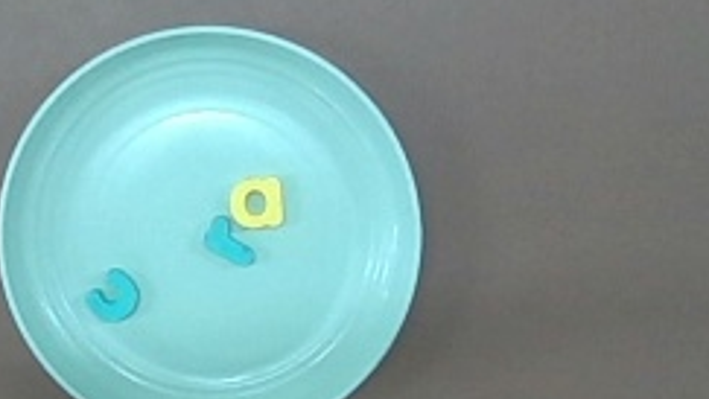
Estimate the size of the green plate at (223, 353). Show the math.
True span ≈ 19.6 cm
Edge pixels: (61, 384), (358, 87)
Span in the image = √((358 − 61)² + (384 − 87)²) = 420 px
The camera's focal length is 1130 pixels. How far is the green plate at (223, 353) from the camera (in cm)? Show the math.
Depth = focal length × true span ÷ span in the image = 1130 × 19.6 ÷ 420 = 52.7 cm
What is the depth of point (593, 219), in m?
0.552
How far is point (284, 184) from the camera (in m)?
0.541
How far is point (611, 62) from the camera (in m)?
0.541
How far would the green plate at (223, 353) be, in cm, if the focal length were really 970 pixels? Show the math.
Depth = focal length × true span ÷ span in the image = 970 × 19.6 ÷ 420 = 45.3 cm
